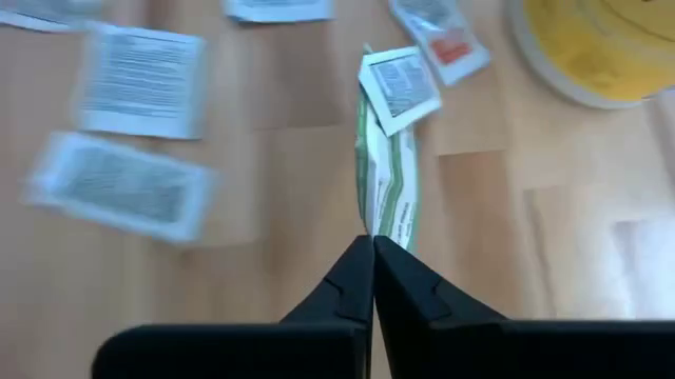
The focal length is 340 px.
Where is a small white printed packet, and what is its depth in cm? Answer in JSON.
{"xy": [139, 99], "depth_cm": 15.0}
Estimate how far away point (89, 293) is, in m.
0.13
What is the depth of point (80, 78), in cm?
14.8
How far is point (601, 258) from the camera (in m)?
0.18
